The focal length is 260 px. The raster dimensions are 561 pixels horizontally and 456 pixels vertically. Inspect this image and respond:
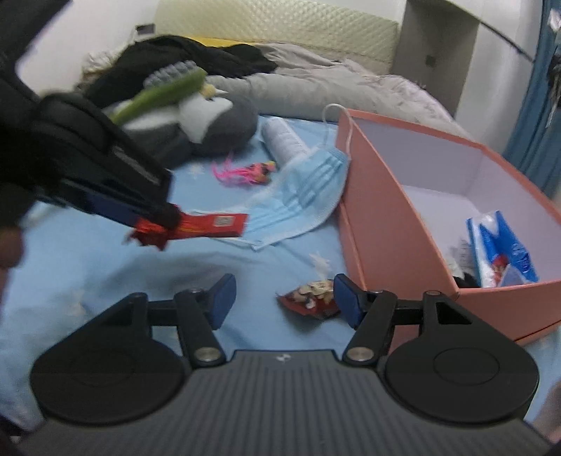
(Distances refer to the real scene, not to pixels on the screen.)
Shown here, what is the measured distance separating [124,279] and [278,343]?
160 mm

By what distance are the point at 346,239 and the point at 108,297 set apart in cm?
25.0

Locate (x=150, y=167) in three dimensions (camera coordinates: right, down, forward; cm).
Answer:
(-6.6, -2.4, 11.3)

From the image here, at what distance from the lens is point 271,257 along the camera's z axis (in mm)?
271

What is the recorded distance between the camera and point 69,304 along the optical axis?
17.7cm

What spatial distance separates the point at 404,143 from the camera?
0.394 metres

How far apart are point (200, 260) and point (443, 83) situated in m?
2.161

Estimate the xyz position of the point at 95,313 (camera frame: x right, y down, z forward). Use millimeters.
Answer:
(-169, 86, 174)

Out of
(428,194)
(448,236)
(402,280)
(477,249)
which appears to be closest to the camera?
(402,280)

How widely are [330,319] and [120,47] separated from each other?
218.3 centimetres

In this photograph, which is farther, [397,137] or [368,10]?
[368,10]

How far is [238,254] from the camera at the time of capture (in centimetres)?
26.8

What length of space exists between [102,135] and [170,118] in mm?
327

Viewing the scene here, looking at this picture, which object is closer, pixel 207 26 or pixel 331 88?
pixel 331 88

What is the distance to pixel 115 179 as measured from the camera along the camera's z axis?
0.096 metres

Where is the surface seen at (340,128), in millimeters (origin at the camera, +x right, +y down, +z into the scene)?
(81, -130, 362)

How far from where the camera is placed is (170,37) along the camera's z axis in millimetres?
565

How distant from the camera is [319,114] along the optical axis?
2.035 ft

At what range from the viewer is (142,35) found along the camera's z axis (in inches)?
57.85

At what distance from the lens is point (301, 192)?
0.336 meters

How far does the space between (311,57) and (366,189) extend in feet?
3.311

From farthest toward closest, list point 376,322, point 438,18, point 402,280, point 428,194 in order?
point 438,18 > point 428,194 > point 402,280 > point 376,322
